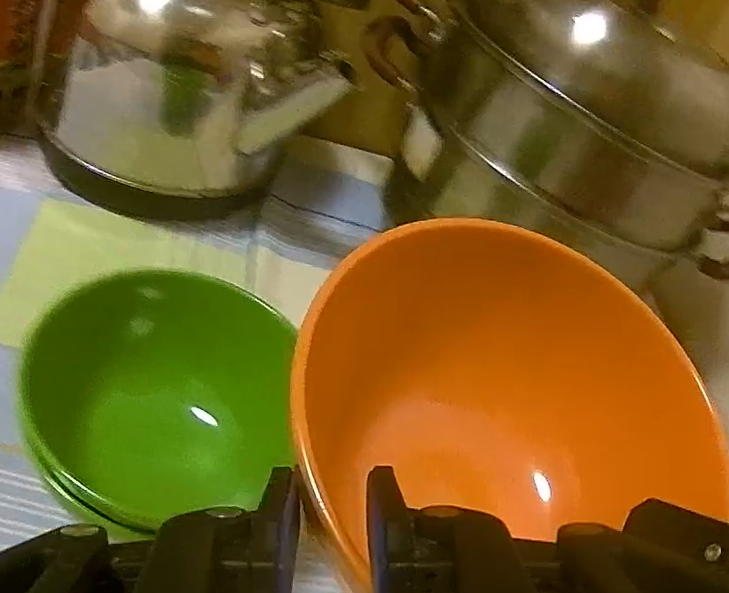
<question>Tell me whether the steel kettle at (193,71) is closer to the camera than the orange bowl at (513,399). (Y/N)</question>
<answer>N</answer>
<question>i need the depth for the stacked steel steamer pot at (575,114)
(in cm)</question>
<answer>42.4</answer>
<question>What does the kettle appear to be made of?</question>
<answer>Shiny metal, likely stainless steel</answer>
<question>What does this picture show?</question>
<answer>A dark gripper is near a large orange bowl, with stacked green bowls beside it and a shiny kettle and a lidded pot behind, on a patterned cloth.</answer>
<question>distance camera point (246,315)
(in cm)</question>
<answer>36.0</answer>
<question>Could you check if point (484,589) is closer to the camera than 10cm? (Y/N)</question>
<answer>Y</answer>
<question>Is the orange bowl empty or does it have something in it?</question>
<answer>The orange bowl is empty.</answer>
